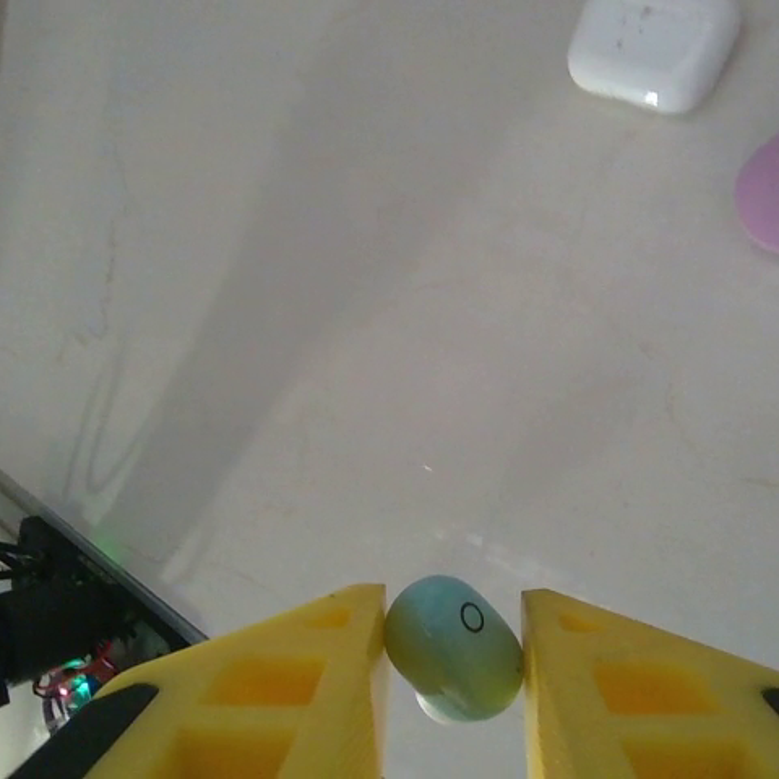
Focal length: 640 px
[request] Quick one: fingertip distance to the teal earbud at column 456, row 648? Give it in millimetres.
[reply] 12
